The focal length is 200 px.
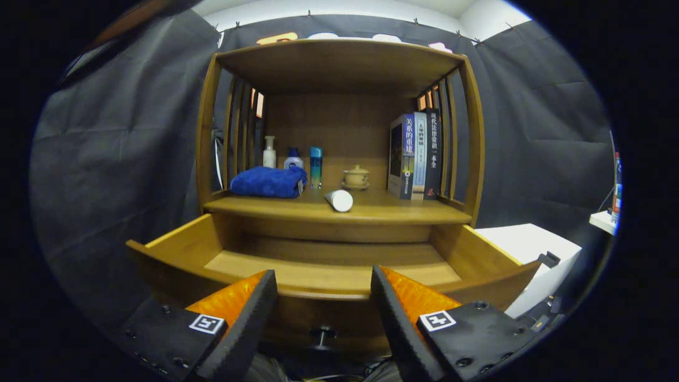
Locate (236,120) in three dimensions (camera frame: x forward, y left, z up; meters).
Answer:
(0.515, 0.298, 0.239)

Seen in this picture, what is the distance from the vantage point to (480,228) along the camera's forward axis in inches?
40.77

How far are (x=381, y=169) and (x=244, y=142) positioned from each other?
490mm

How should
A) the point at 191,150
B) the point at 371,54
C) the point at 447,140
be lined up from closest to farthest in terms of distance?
the point at 371,54, the point at 447,140, the point at 191,150

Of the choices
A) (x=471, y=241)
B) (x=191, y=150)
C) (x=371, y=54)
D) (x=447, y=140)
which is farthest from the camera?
(x=191, y=150)

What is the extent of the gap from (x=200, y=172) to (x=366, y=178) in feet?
1.587

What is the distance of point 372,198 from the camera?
0.555 m

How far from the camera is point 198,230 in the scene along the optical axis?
32.1 cm

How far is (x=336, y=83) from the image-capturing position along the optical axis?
0.597m

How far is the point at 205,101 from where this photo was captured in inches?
13.31

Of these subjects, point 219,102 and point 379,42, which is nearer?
point 379,42

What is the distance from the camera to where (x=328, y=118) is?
28.13 inches

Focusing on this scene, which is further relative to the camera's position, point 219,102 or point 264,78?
point 219,102

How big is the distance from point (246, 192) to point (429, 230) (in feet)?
1.640

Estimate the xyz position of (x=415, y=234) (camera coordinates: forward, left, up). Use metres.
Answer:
(0.505, -0.202, -0.130)

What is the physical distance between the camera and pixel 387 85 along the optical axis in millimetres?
589

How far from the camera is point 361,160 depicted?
73.9 centimetres

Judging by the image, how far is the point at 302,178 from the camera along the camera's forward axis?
0.626 metres

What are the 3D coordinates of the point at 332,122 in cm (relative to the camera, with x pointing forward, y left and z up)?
(71.7, 2.3, 29.2)

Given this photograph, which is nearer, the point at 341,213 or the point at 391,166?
the point at 341,213

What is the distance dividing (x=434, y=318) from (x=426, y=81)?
0.680m

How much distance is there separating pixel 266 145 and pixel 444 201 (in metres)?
0.626

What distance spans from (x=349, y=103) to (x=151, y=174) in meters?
0.967
